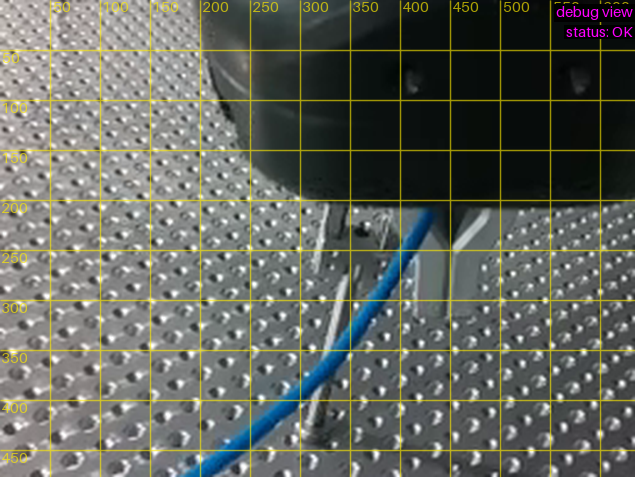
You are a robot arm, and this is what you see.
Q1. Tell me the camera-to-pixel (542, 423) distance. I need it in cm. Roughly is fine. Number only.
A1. 39

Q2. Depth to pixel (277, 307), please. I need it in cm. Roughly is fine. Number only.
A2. 43

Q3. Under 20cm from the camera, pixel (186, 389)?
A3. Nope

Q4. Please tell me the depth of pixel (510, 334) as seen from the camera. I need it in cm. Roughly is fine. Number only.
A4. 44

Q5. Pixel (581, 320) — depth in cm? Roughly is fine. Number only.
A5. 46

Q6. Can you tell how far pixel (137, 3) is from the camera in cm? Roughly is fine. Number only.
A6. 70

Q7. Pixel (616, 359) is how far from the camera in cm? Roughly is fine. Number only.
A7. 44

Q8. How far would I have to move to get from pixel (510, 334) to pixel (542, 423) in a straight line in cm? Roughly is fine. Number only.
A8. 6

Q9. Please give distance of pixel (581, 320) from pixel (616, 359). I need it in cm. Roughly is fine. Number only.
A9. 3

